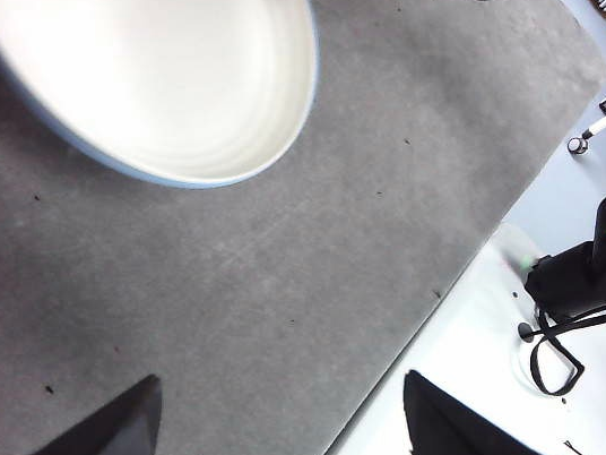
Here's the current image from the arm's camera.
How far apart sideways are the gripper tips and the white plate near <183, 88>, and in what direction?
left 2.8 inches
5 inches forward along the gripper axis — would that still leave it short of the white plate near <183, 88>? Answer yes or no.
yes
Going by the picture from the wrist, should the gripper shift up or shift down to point at the white plate near <183, 88>?
up
